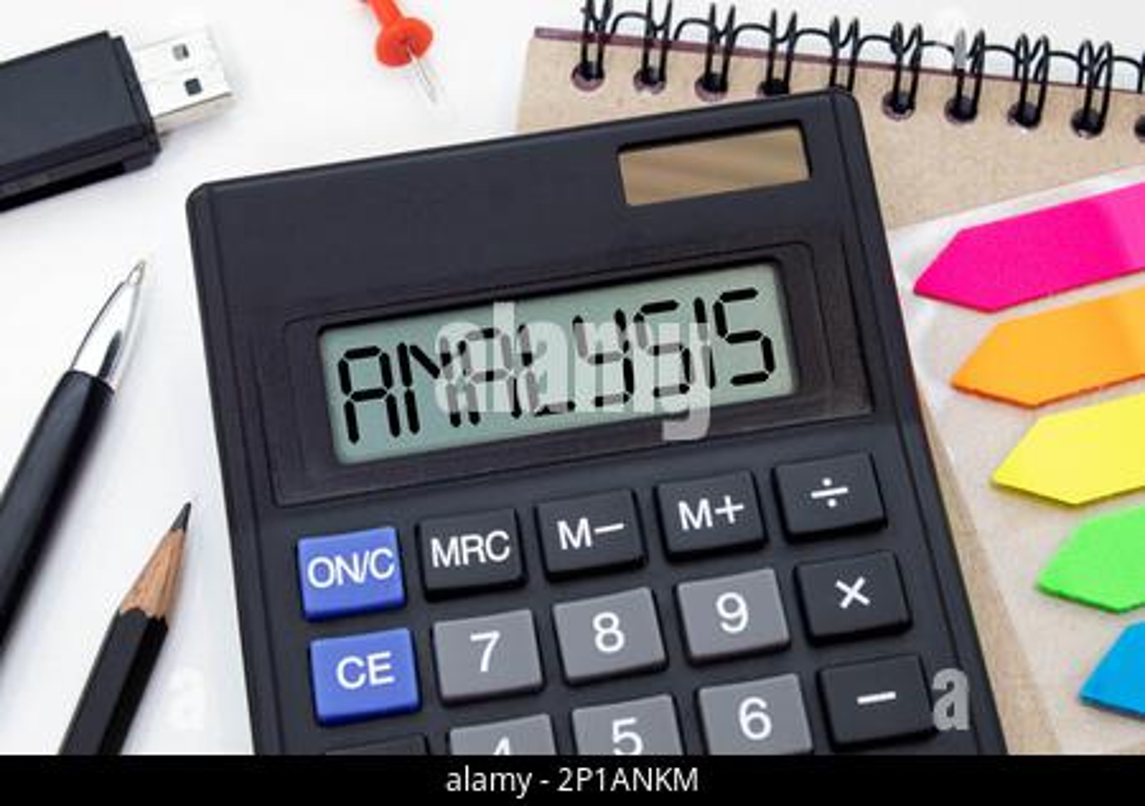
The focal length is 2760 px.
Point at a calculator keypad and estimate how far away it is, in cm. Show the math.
Location: (629, 619)
Edges: (309, 619), (909, 614)
Span in the image = sqrt((909 - 309)**2 + (619 - 614)**2) = 600 px
Physical span ~ 7.6 cm
Depth = focal length * physical span / span in the image = 2760 * 7.6 / 600 = 35.0 cm
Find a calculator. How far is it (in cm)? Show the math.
Location: (586, 451)
Edges: (204, 336), (952, 550)
Span in the image = sqrt((952 - 204)**2 + (550 - 336)**2) = 778 px
Physical span ~ 10.2 cm
Depth = focal length * physical span / span in the image = 2760 * 10.2 / 778 = 36.2 cm
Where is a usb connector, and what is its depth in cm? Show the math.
Location: (181, 80)
Edges: (179, 125), (184, 36)
Span in the image = sqrt((184 - 179)**2 + (125 - 36)**2) = 89 px
Physical span ~ 1.3 cm
Depth = focal length * physical span / span in the image = 2760 * 1.3 / 89 = 40.3 cm
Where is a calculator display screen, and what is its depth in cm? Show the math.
Location: (555, 362)
Edges: (326, 397), (790, 331)
Span in the image = sqrt((790 - 326)**2 + (397 - 331)**2) = 469 px
Physical span ~ 6.2 cm
Depth = focal length * physical span / span in the image = 2760 * 6.2 / 469 = 36.5 cm
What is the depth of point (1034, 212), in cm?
39.4
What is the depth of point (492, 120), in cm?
40.9
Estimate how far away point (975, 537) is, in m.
0.376
